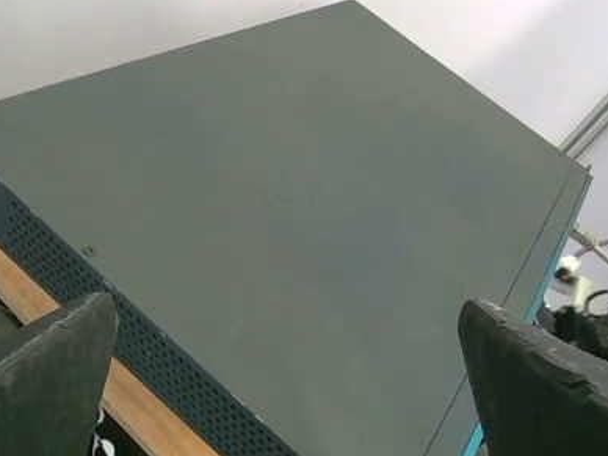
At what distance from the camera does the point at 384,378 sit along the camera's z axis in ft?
0.95

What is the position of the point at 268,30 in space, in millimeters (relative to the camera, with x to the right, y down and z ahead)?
(-28, -156, 486)

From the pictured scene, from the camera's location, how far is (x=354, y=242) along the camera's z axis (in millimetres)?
350

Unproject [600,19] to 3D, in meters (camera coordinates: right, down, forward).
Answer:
(0.414, -0.290, 0.854)

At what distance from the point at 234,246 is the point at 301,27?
0.28 meters

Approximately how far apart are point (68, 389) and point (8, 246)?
0.20 meters

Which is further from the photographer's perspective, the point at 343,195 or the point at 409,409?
the point at 343,195

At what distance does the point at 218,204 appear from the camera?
323 millimetres

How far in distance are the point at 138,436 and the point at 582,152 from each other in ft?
2.87

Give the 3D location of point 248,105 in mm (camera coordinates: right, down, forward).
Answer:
(-36, -79, 399)

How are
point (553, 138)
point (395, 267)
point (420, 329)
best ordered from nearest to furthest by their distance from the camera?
point (420, 329) < point (395, 267) < point (553, 138)

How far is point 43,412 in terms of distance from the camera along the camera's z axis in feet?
0.35

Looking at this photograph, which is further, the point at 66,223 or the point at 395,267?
the point at 395,267

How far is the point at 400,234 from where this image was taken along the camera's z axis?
374 mm

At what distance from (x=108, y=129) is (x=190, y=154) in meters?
0.04

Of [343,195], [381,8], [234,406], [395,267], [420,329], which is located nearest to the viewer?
[234,406]

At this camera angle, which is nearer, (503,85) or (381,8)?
(381,8)

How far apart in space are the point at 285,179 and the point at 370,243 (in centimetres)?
6.2

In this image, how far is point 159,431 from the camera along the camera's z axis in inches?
21.26

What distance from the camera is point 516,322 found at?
128mm

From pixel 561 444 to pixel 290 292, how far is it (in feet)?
0.69

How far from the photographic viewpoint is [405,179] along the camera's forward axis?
420 mm

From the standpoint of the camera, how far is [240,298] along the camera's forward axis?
0.936 feet
